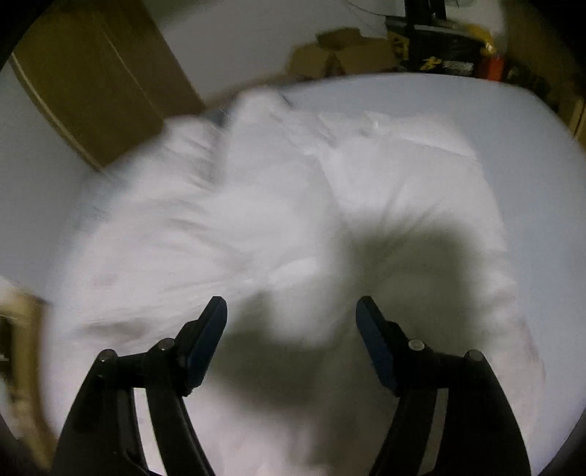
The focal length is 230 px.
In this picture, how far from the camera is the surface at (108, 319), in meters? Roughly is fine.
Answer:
About 0.15 meters from the camera.
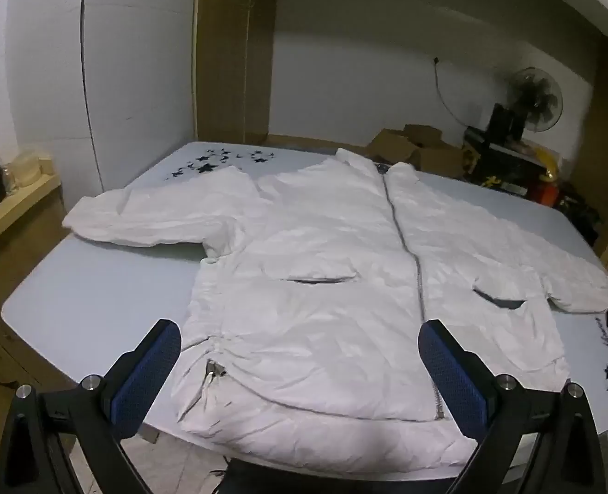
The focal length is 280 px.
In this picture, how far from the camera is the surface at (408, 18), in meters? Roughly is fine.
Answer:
About 1.36 meters from the camera.
